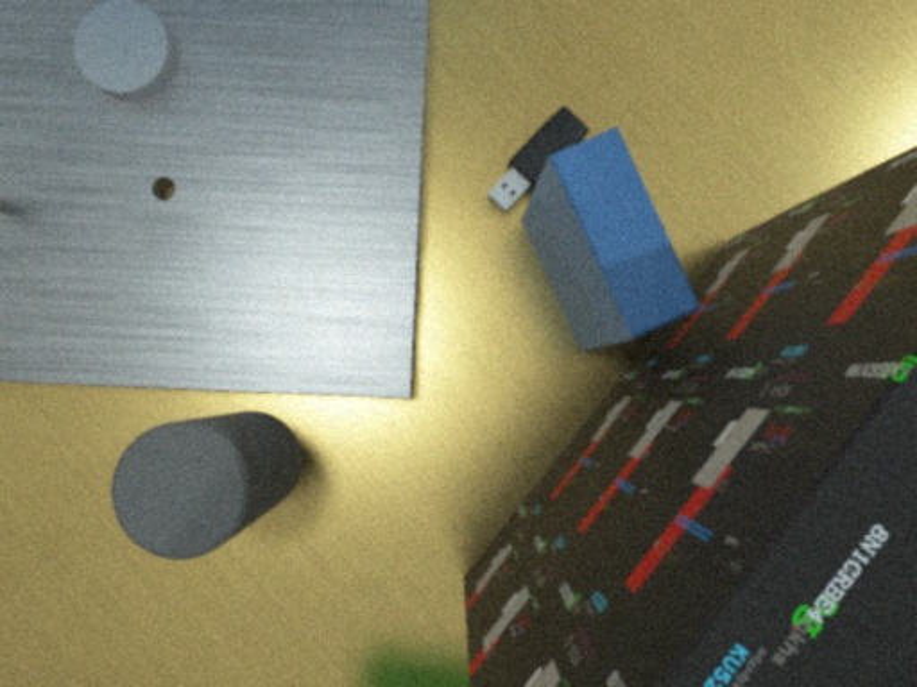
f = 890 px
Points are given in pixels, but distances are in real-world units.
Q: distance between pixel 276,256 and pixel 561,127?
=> 0.099 metres
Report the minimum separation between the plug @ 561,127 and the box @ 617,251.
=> 0.004 metres
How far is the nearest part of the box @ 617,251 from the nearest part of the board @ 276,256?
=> 0.033 metres
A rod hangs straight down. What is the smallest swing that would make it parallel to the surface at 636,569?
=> 0 degrees
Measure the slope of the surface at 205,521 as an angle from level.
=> 0 degrees
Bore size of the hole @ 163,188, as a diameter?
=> 0.007 metres
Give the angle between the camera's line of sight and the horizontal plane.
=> 88 degrees
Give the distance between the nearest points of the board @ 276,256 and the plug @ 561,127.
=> 0.021 metres
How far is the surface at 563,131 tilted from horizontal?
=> 2 degrees
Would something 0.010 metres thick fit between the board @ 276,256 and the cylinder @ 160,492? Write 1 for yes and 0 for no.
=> 0
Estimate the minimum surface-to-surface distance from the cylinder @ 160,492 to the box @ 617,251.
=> 0.096 metres
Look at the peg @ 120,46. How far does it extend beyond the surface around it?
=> 0.009 metres
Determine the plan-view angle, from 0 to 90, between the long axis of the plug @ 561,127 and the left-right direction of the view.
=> 47 degrees
